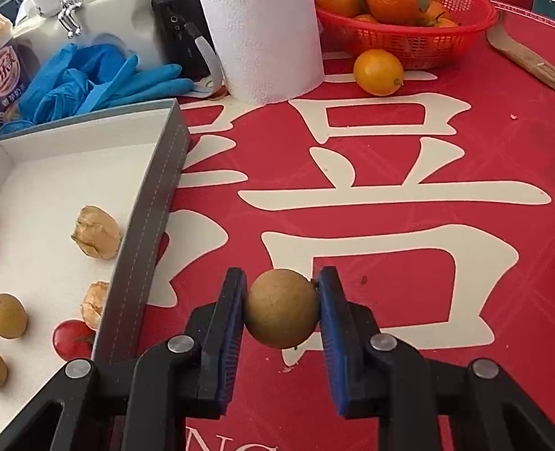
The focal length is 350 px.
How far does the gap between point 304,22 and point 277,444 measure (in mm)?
243

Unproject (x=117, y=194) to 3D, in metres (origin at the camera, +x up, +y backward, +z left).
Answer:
(0.019, -0.214, 0.108)

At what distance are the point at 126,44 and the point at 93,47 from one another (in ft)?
0.11

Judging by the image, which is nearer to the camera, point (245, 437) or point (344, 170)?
point (245, 437)

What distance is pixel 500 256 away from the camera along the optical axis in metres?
0.15

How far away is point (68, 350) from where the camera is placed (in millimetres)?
138

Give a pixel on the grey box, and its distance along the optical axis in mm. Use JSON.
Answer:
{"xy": [154, 213], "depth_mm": 179}

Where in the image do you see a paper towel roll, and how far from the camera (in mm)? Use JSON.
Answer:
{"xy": [260, 26], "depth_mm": 193}

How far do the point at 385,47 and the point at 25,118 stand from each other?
329 millimetres

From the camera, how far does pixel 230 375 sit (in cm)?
8.1

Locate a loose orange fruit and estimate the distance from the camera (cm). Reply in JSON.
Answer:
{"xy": [378, 71], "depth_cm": 20.7}

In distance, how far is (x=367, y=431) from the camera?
4.73 inches

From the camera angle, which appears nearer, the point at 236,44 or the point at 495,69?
the point at 236,44

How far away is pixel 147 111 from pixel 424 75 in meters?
0.21

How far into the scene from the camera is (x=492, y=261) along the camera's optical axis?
0.15 m

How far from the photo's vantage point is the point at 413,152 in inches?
7.73

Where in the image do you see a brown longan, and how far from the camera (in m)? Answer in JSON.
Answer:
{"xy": [281, 309], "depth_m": 0.105}

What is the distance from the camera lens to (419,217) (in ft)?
0.56

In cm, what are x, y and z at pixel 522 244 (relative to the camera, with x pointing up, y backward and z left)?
(-1.3, -14.9, -13.0)

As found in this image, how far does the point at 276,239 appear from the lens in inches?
7.04

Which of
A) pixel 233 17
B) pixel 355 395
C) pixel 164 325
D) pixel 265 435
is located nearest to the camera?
pixel 355 395
